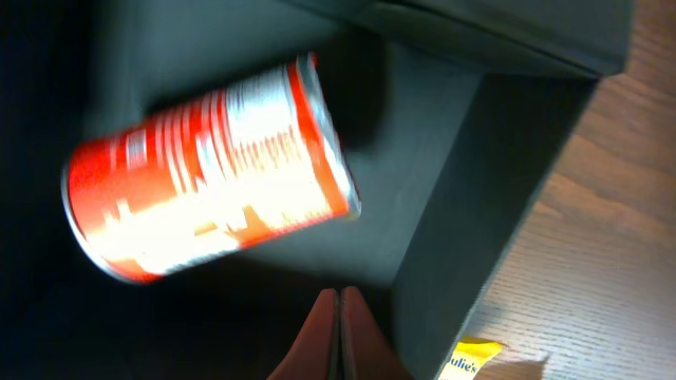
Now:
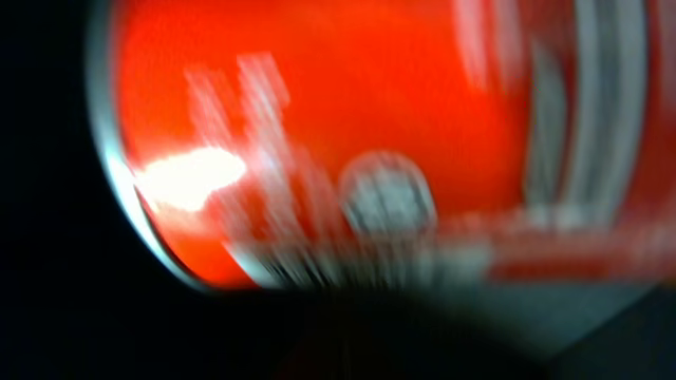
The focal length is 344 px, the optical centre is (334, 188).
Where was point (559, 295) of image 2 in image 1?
[373, 238]
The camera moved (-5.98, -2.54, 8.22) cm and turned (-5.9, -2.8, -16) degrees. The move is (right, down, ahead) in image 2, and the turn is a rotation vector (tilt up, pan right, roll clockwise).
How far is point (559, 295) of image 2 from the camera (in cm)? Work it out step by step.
Same point in image 1: (373, 238)
Lens distortion: small
With the camera's turn undone = (373, 238) rotated by (5.9, 2.8, 16) degrees = (379, 214)
Shift in x = 379 − 559 = -180 px
Pixels from centre = 379 − 334 = 45 px
Depth = (focal length × move right − pixels from centre × move ahead) / shift = (344 × (-5.98) − 45 × 8.22) / (-180) = (-2057.12 − 369.9) / (-180) = -2427.02 / (-180) = 13.5 cm
